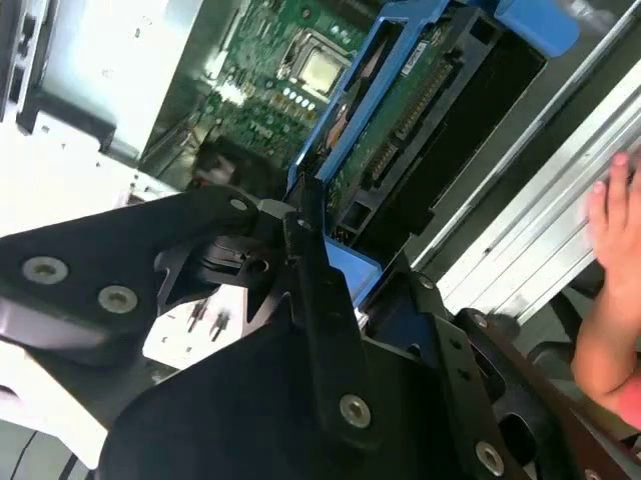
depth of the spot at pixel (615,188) 47.8 cm
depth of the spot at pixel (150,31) 26.1 cm
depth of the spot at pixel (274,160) 50.0 cm
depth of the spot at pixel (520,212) 50.8 cm
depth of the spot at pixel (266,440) 6.3 cm
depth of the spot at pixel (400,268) 13.6 cm
